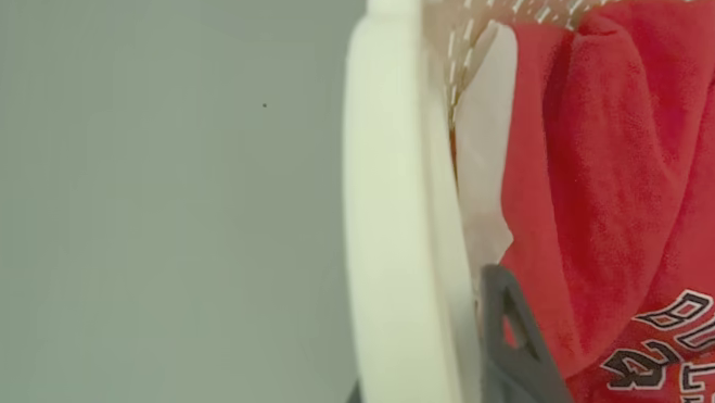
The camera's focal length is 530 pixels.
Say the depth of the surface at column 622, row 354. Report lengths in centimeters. 14.7
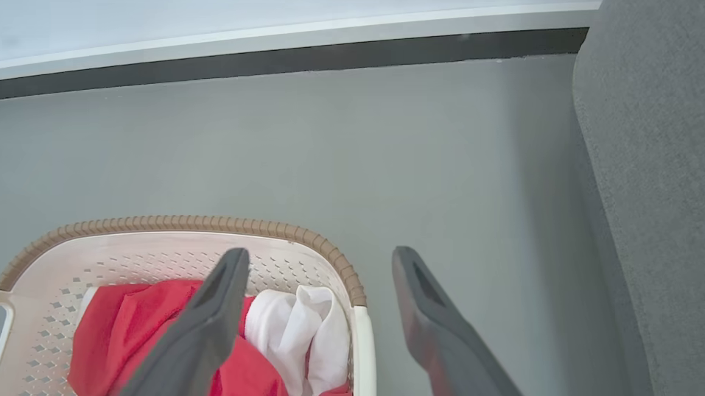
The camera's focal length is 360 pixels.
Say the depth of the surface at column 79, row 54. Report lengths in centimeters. 49.5
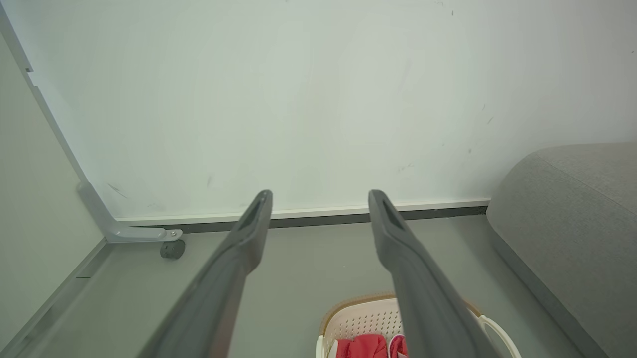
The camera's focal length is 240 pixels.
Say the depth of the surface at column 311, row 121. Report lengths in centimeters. 60.9
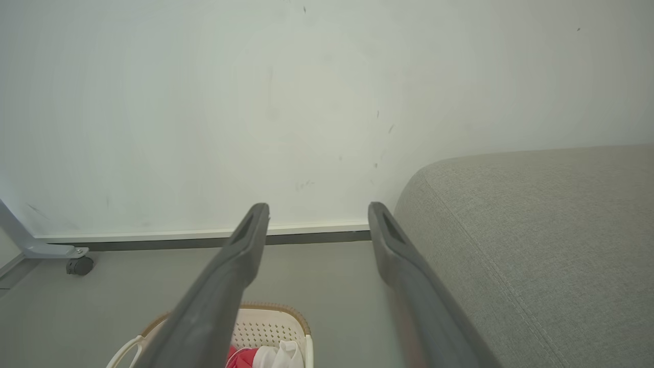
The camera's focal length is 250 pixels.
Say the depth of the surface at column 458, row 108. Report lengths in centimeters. 55.0
